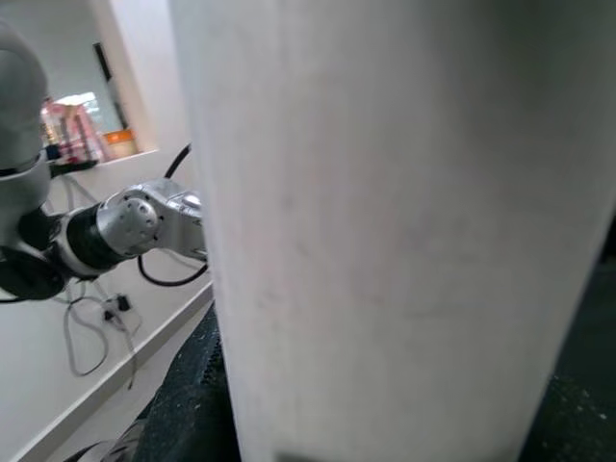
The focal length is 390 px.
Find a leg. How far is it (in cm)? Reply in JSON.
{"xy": [404, 220], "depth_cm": 4.7}
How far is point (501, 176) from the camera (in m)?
0.04
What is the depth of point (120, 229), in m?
0.34
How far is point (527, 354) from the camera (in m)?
0.06
